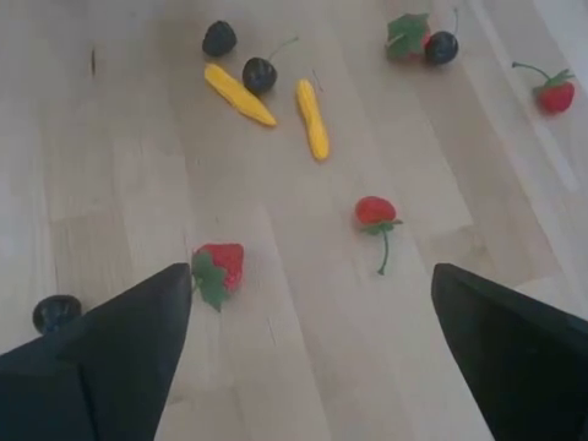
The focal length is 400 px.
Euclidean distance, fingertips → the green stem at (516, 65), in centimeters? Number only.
32.3
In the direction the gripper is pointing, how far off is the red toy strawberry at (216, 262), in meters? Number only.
0.110
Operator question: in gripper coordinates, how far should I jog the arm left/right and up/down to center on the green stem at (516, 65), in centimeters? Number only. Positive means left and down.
(-18.5, -6.0)
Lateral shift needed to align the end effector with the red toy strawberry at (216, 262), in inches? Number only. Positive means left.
1.9
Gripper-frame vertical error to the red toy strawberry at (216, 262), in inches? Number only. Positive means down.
1.9
